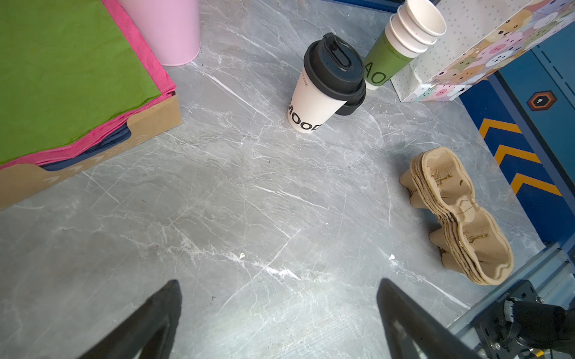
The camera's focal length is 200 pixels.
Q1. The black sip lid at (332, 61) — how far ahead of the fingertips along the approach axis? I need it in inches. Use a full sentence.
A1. Depth-wise, along the approach, the black sip lid at (332, 61) lies in front of the fingers by 8.9 in.

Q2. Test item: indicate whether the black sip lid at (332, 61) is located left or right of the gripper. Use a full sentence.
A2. Relative to the gripper, the black sip lid at (332, 61) is on the right.

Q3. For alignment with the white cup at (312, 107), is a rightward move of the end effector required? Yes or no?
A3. Yes.

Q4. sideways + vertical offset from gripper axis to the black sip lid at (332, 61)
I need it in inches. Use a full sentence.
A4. It's 2.7 in right and 3.7 in up in the gripper's frame.

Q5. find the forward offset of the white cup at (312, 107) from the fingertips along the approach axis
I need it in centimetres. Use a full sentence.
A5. Along where the gripper points, the separation between its tips and the white cup at (312, 107) is 24.1 cm.

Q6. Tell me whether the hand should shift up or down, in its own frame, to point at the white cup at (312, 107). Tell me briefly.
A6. It's up in the gripper's frame.

